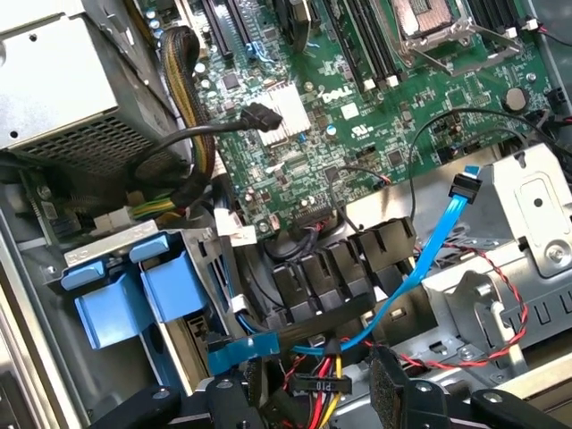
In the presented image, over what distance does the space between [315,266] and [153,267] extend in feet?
0.351

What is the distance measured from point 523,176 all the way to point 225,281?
21.2cm

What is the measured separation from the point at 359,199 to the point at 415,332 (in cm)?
12.6

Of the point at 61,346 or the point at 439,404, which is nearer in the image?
the point at 439,404

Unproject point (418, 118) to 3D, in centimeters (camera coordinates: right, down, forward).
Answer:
(12.1, -9.1, 31.7)

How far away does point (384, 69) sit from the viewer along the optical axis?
303 mm

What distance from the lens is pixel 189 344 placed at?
6.72 inches

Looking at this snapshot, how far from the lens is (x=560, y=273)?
23.7 cm

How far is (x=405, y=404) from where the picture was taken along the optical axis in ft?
0.299

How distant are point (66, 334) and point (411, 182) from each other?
26.1 cm

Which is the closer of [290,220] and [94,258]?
[94,258]

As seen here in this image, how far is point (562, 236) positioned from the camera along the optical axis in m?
0.236

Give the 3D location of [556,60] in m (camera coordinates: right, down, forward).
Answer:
(0.245, -0.143, 0.315)

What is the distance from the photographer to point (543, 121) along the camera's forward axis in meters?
0.295

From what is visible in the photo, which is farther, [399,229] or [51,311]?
[399,229]

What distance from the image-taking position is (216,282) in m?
0.201

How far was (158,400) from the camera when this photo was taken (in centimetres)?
9.2

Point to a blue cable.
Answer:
(428, 267)
